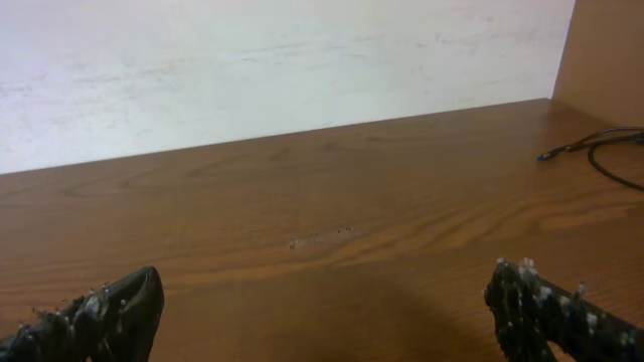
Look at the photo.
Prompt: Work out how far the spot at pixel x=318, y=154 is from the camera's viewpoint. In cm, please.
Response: The spot at pixel x=318, y=154 sits about 53 centimetres away.

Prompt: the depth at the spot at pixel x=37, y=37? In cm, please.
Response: Somewhere near 49 centimetres.

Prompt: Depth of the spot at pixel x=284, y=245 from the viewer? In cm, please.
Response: Around 36 centimetres.

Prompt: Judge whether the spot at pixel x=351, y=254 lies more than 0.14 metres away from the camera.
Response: Yep.

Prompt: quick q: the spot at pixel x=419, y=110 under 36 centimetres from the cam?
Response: Nope.

